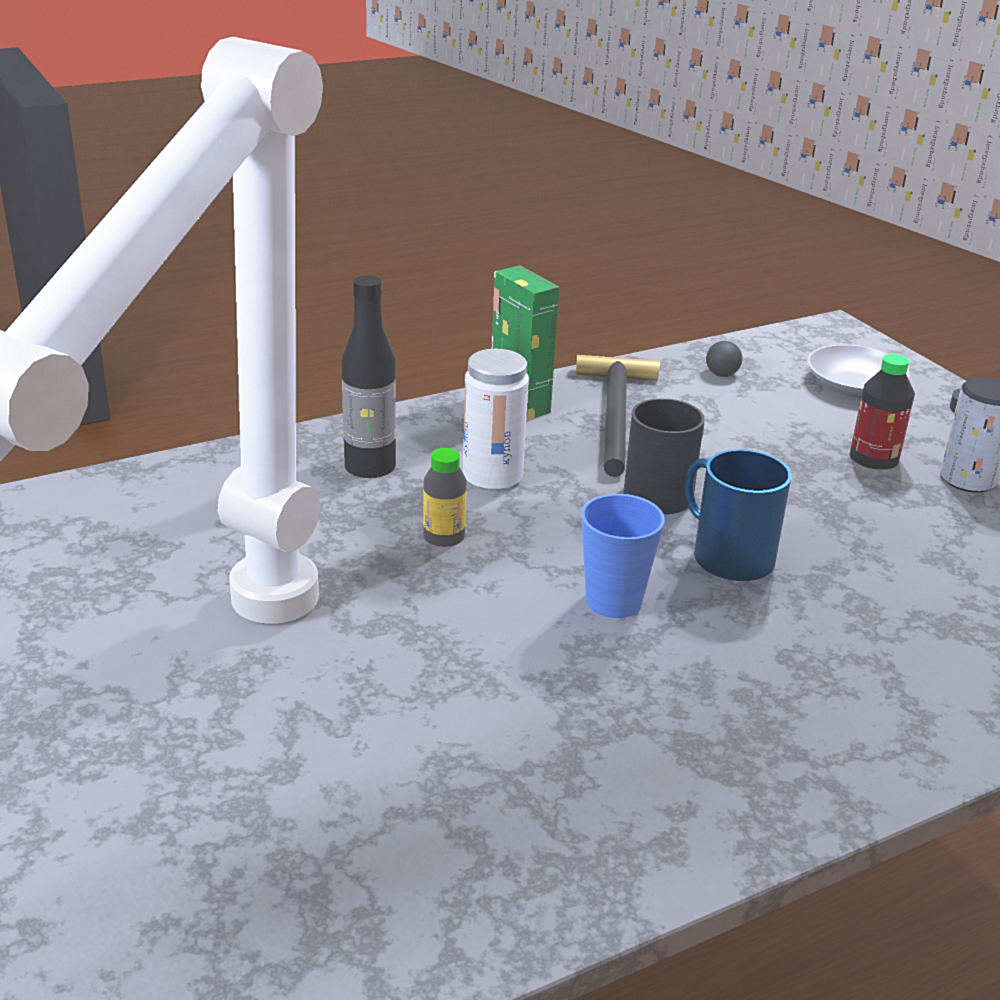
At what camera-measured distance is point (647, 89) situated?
491.8cm

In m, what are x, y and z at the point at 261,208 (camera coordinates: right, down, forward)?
(-0.196, -0.240, 1.069)

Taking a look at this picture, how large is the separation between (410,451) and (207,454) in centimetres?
23.9

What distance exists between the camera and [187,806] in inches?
41.49

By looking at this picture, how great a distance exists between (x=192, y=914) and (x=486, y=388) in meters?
0.658

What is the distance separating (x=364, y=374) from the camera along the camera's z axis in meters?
1.427

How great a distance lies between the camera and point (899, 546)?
1.420 m

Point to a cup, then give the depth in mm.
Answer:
(619, 557), 1241 mm

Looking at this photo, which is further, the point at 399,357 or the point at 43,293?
the point at 399,357

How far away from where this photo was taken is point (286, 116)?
3.375 feet

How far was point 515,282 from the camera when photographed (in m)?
1.563

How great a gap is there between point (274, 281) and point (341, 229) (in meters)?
3.006

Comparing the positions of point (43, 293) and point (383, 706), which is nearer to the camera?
point (43, 293)

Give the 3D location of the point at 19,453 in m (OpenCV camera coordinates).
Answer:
(-1.038, -0.100, 2.806)

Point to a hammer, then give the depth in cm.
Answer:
(616, 400), 163.1 cm

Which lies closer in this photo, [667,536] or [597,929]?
[597,929]

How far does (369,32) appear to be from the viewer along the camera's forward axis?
6184 mm

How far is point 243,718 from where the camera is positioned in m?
1.145

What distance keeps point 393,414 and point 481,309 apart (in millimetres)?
2116
